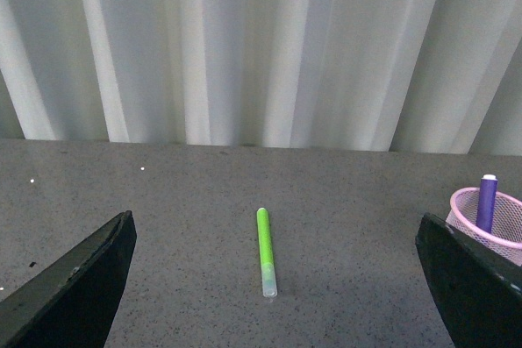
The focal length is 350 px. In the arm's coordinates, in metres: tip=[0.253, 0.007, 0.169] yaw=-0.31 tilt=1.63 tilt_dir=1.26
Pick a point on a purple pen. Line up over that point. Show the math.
Purple pen: pixel (488, 191)
Spot straight below the gripper: below the image
Offset right in the image ~ 0.277 m
Offset up in the image ~ 0.252 m
Image right, in the arm's axes = (cos(yaw), sin(yaw)) = (cos(-0.31), sin(-0.31)) = (0.952, -0.305)
Image up, in the arm's axes = (-sin(yaw), cos(yaw)) = (0.305, 0.952)
Move = offset right * image right + offset up * image up = 0.277 * (0.952, -0.305) + 0.252 * (0.305, 0.952) = (0.341, 0.155) m
Goal = tip + move = (0.253, 0.007) + (0.341, 0.155) = (0.594, 0.162) m
Length of the move = sqrt(0.341**2 + 0.155**2) = 0.375 m
Lined up before the move (within 0.02 m)? 0.375 >= 0.02, so no
